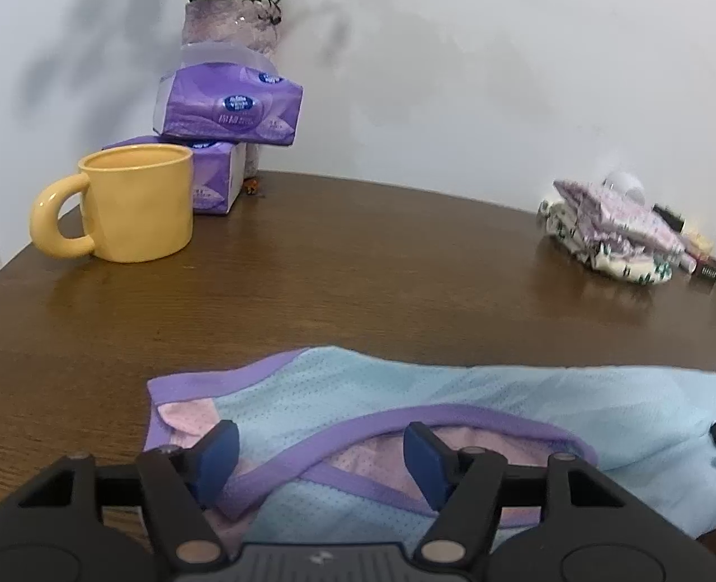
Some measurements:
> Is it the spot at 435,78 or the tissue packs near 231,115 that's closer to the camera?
the tissue packs near 231,115
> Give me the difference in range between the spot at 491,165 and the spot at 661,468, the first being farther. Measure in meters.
approximately 0.463 m
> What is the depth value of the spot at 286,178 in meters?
approximately 0.556 m
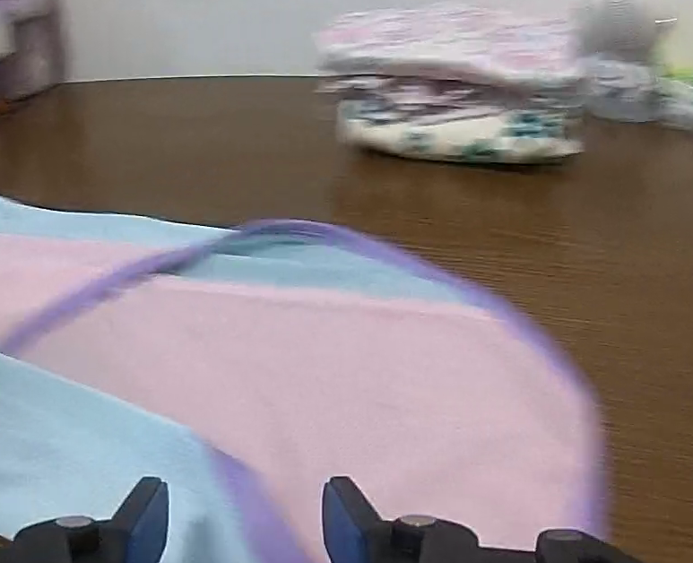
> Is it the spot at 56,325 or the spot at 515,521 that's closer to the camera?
the spot at 515,521
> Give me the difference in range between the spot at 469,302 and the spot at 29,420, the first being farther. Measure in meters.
approximately 0.071 m
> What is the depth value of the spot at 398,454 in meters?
approximately 0.222 m
